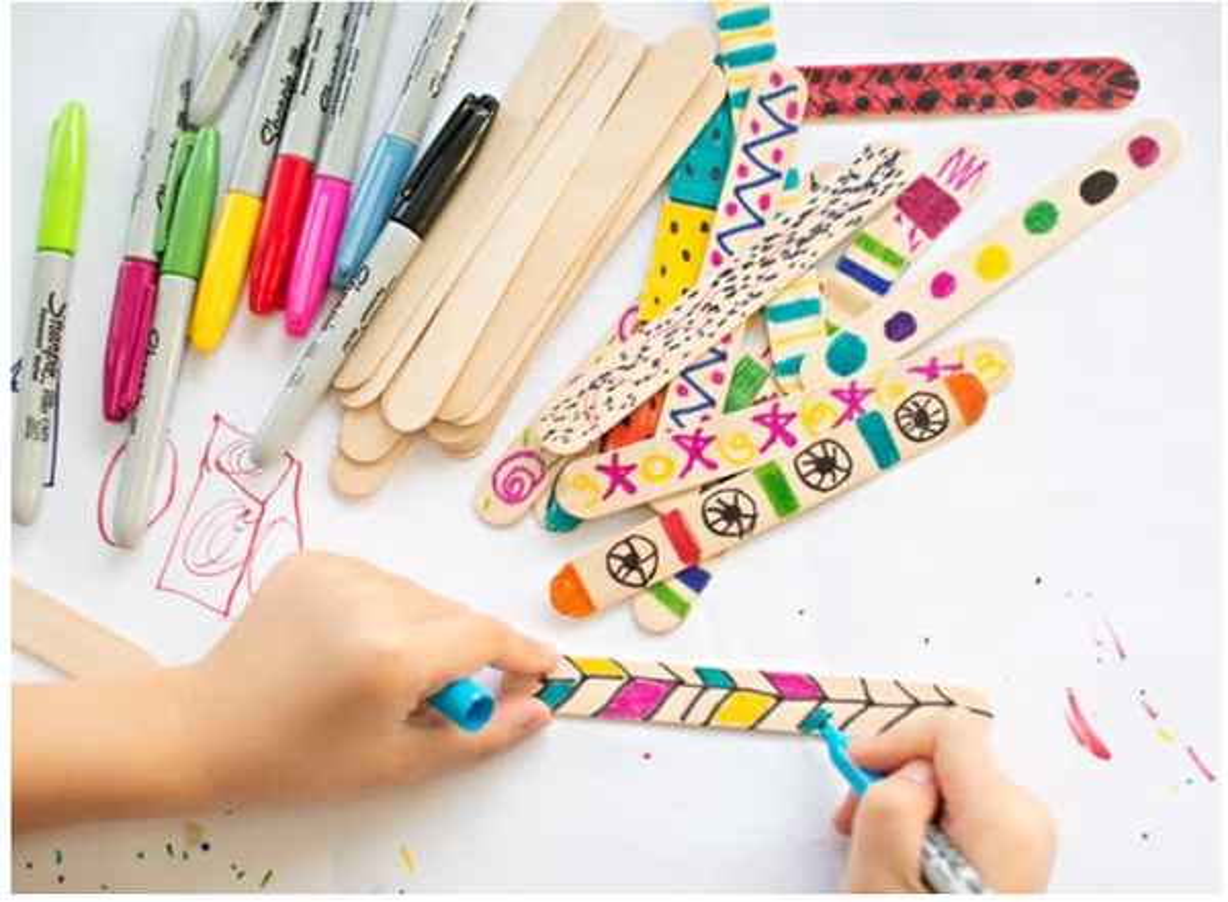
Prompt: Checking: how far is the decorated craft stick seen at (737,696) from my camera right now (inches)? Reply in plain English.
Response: 22.6 inches from the camera.

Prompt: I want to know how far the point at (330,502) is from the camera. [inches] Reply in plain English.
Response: Around 23.5 inches.

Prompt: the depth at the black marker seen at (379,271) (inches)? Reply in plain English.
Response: 23.4 inches from the camera.

